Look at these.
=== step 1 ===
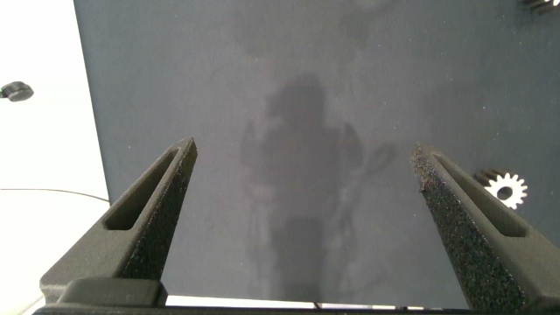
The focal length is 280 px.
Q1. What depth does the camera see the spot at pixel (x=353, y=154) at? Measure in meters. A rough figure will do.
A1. 0.31 meters

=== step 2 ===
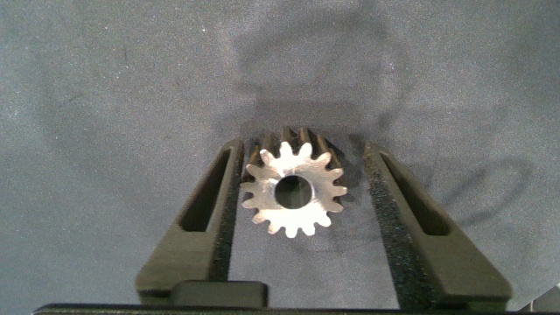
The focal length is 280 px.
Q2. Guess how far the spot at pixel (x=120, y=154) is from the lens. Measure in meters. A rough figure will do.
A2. 0.13 meters

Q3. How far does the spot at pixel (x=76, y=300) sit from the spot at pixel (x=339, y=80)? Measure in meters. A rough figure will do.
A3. 0.19 meters

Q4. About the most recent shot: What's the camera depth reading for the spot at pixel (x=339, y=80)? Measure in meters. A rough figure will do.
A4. 0.12 meters

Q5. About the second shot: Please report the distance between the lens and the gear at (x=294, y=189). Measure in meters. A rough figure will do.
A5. 0.11 meters

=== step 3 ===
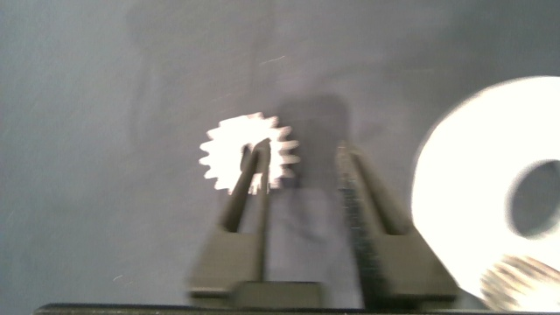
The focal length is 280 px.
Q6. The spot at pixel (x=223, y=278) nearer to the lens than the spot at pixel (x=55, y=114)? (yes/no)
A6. yes

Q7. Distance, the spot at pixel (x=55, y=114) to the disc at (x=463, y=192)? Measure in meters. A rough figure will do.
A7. 0.24 meters

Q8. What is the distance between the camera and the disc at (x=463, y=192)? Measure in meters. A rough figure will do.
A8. 0.16 meters

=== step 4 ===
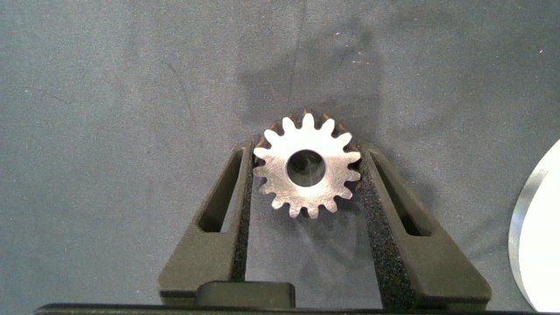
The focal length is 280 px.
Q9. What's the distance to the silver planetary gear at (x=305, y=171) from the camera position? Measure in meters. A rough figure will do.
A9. 0.13 meters

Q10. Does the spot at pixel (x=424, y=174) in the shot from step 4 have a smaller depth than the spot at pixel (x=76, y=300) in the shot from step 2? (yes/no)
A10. yes

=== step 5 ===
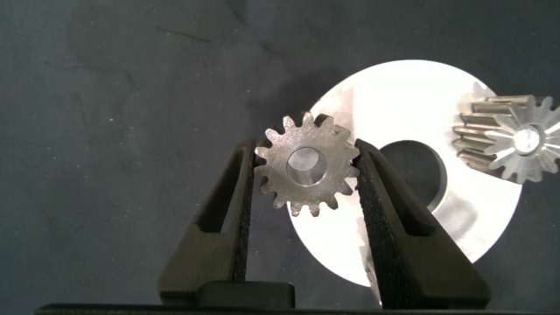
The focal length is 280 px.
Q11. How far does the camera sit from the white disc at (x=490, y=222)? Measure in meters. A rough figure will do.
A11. 0.17 meters

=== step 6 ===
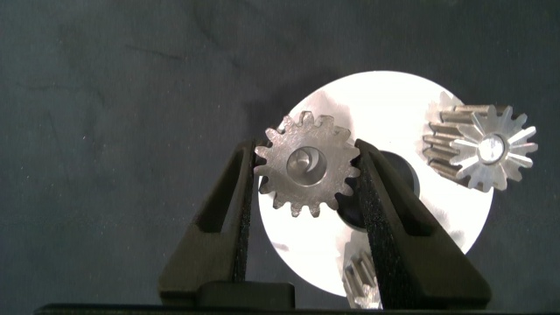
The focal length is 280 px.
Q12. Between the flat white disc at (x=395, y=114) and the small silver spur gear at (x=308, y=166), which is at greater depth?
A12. the flat white disc

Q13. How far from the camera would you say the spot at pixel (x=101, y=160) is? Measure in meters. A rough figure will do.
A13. 0.17 meters

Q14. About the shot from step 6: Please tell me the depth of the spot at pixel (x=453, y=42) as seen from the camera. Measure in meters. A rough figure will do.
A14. 0.16 meters

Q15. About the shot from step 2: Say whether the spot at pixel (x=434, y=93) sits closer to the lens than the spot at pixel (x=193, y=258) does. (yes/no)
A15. no

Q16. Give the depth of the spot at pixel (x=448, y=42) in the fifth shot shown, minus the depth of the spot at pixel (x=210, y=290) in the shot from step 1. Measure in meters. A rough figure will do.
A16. -0.21 meters

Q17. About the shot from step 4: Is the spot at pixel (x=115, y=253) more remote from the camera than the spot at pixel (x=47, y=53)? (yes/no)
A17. yes

